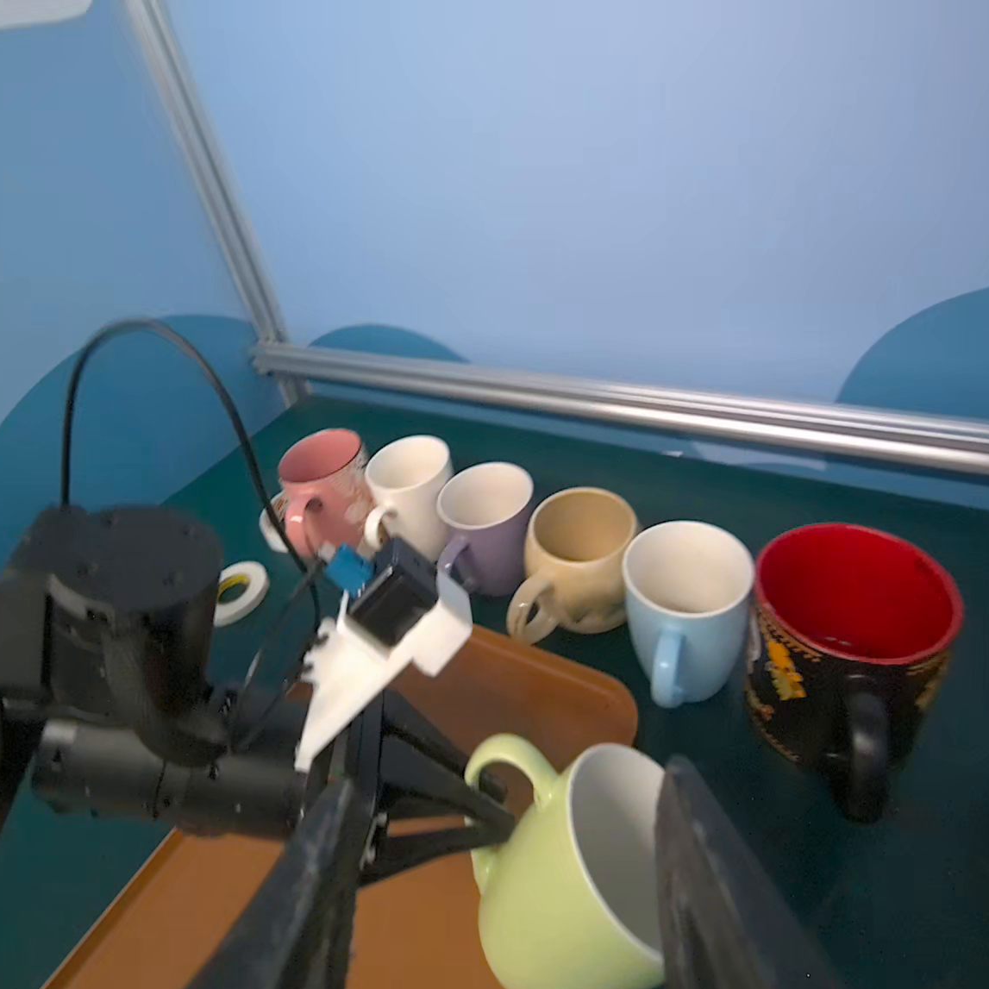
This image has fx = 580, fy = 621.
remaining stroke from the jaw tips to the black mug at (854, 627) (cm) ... 25.2
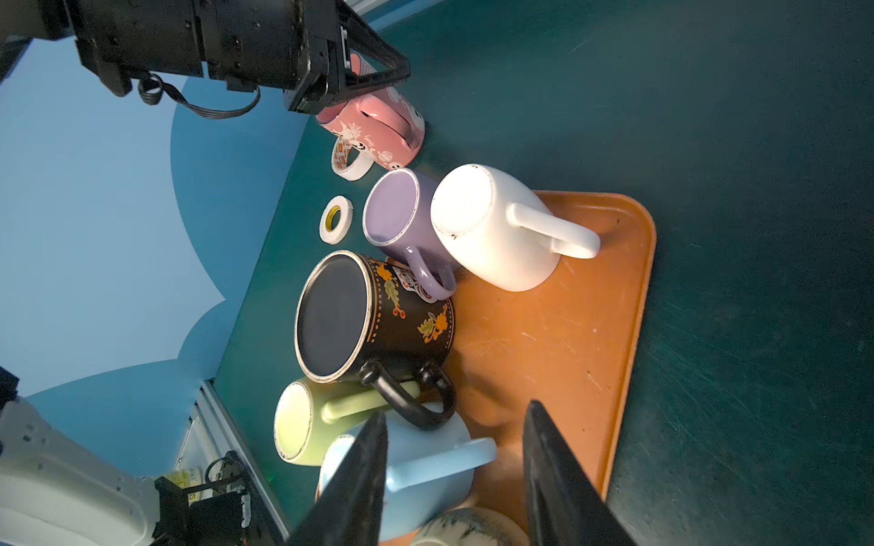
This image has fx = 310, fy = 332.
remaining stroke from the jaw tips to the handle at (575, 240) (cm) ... 13.0
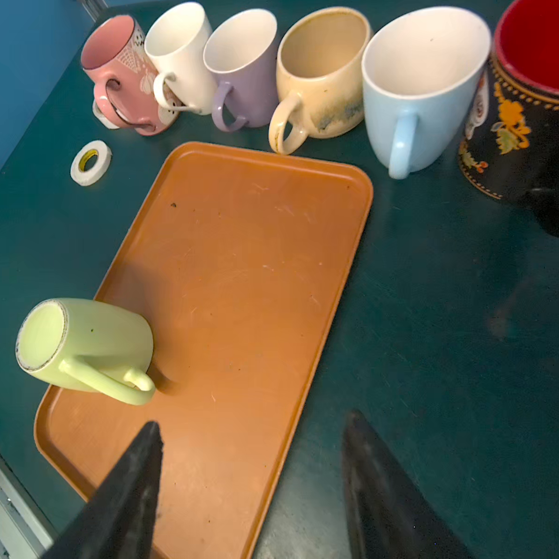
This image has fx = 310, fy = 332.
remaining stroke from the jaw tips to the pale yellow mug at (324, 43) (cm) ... 32.5
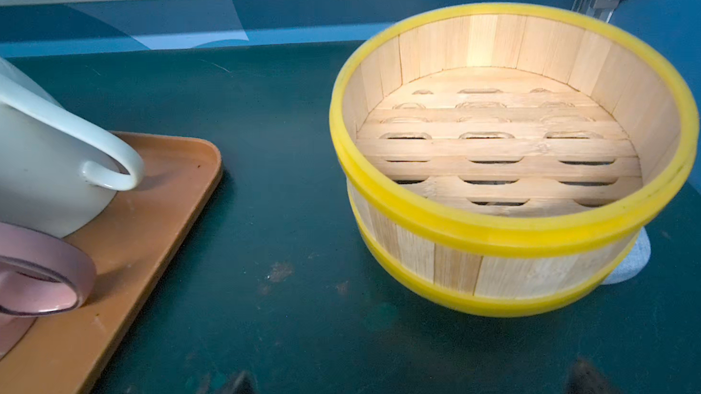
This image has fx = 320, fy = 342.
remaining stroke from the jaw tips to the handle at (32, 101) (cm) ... 10.3
